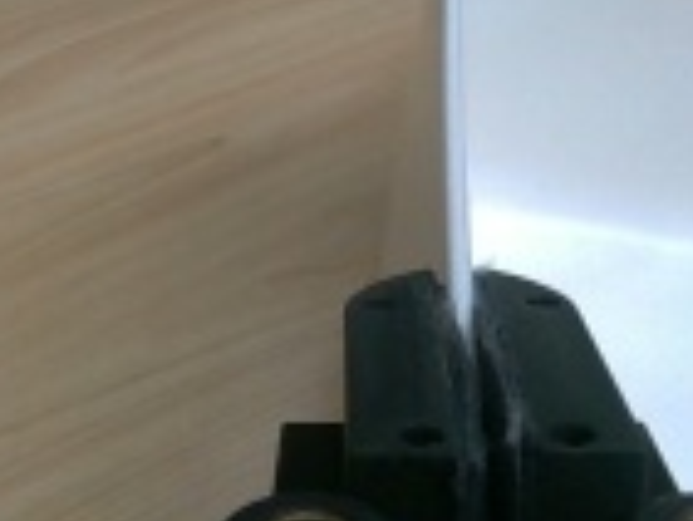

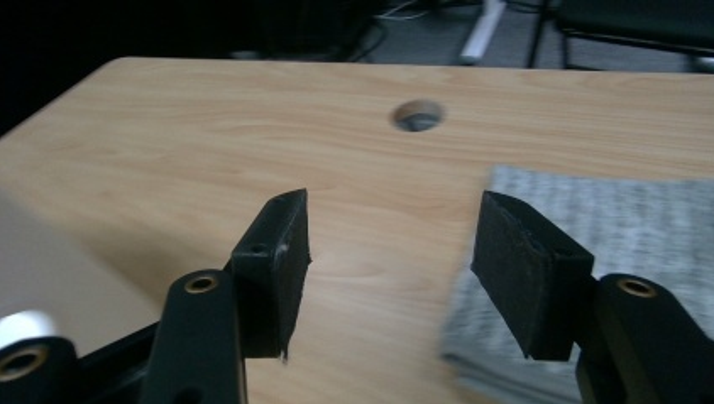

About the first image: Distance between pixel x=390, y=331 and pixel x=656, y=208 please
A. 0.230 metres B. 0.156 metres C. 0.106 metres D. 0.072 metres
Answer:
A.
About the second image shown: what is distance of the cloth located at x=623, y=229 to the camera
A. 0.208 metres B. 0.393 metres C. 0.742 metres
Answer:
A.
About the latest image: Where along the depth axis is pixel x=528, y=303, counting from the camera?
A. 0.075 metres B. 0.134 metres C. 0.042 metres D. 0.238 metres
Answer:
A.
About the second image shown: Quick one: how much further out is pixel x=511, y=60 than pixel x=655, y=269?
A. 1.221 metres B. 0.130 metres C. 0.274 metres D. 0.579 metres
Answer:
A.
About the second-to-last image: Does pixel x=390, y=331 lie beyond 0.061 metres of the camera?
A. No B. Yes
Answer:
B.
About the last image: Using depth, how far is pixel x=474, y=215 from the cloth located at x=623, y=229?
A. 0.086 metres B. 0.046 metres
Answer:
A.
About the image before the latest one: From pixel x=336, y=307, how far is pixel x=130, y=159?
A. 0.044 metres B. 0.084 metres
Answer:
B.
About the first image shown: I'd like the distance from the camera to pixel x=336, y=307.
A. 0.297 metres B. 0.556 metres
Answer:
A.
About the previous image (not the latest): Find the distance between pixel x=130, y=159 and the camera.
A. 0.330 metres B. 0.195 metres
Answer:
A.
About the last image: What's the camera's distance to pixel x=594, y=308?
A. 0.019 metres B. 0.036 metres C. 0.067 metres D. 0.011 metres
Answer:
C.
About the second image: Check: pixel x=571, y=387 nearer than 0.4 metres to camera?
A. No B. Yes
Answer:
B.
